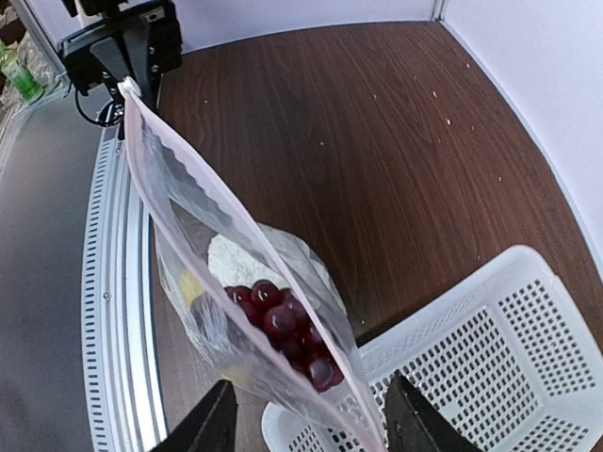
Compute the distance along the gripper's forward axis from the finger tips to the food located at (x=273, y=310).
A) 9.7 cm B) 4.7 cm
A) 9.7 cm
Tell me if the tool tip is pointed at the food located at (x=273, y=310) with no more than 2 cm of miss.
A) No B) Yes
A) No
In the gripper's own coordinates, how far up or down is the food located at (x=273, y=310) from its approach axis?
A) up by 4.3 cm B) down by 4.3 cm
B) down by 4.3 cm
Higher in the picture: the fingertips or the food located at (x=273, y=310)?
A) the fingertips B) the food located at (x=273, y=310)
B) the food located at (x=273, y=310)
